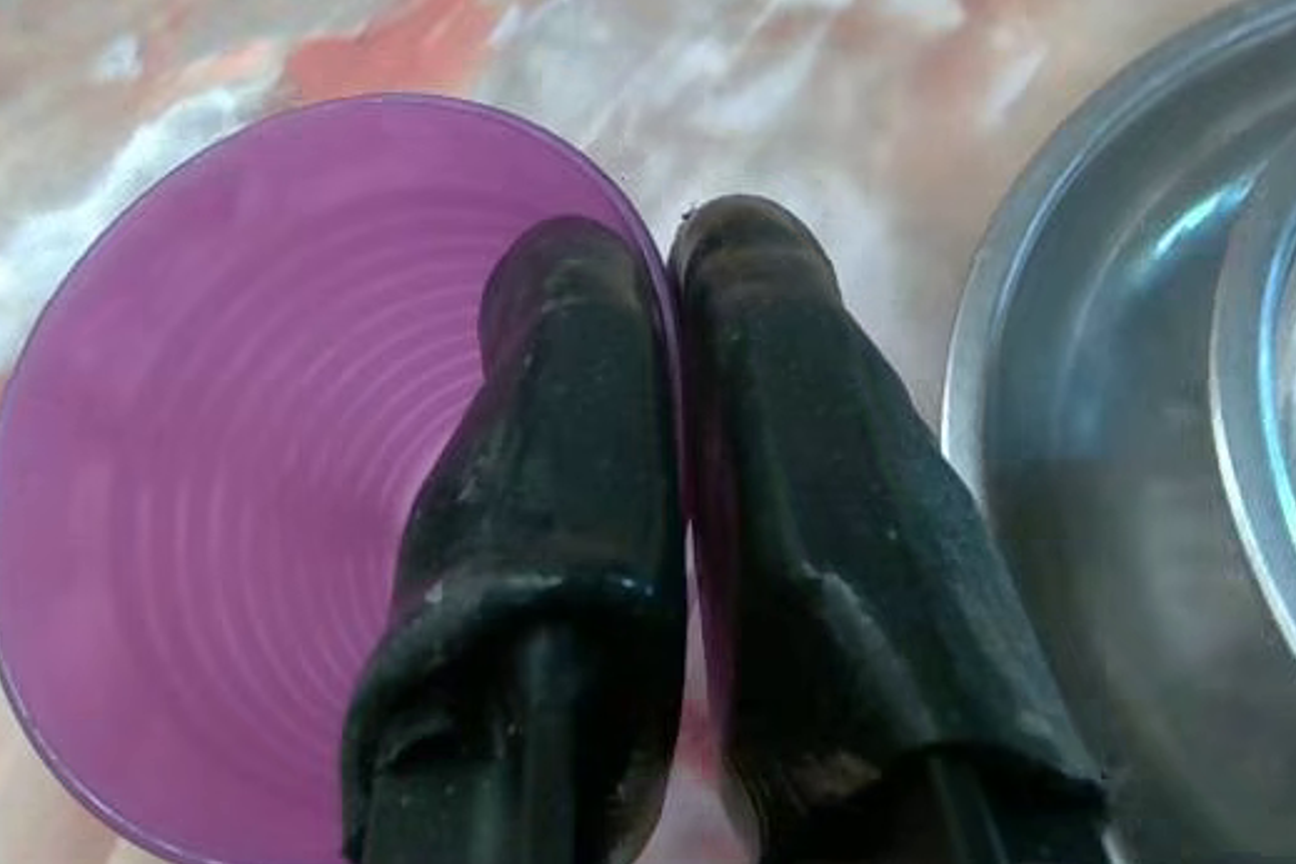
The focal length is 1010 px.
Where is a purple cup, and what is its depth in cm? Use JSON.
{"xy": [248, 468], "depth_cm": 12.4}
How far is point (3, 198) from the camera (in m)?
0.272
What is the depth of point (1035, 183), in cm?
16.3
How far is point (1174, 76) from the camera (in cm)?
16.6
